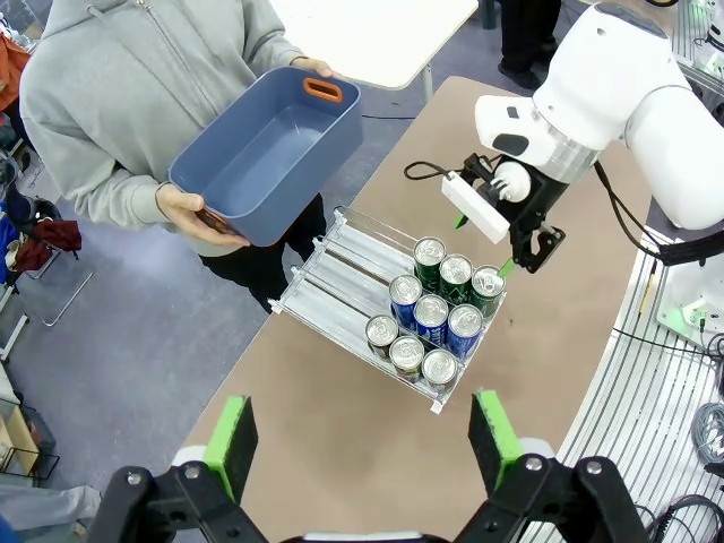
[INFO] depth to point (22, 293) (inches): 84.9
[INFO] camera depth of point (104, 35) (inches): 16.9
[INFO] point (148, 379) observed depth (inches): 68.3
